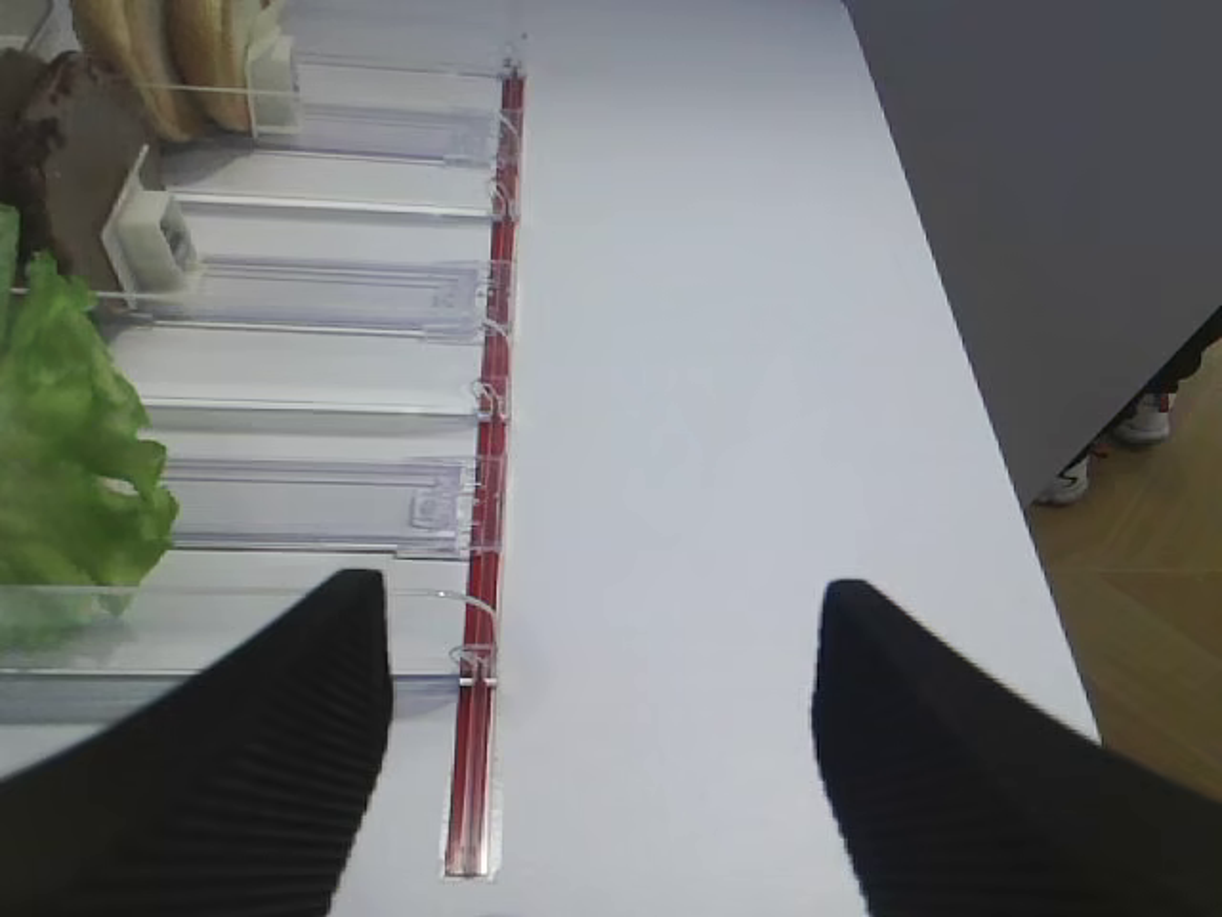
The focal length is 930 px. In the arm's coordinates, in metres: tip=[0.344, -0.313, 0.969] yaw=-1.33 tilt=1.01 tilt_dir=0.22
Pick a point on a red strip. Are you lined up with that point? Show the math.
Red strip: pixel (489, 574)
Spot straight below the gripper: (585, 884)
Error right in the picture ≈ -0.035 m
Error up in the picture ≈ 0.095 m
Picture right, in the arm's axes = (cos(yaw), sin(yaw)) = (cos(-1.33), sin(-1.33)) = (0.238, -0.971)
Picture up, in the arm's axes = (-sin(yaw), cos(yaw)) = (0.971, 0.238)
Move = error right × picture right + error up × picture up = -0.035 × (0.238, -0.971) + 0.095 × (0.971, 0.238) = (0.084, 0.057) m
New position = tip + move = (0.344, -0.313) + (0.084, 0.057) = (0.428, -0.256) m
Distance to move = √(0.084² + 0.057²) = 0.102 m
Lined up (within 0.02 m)? 0.102 ≥ 0.02, so no
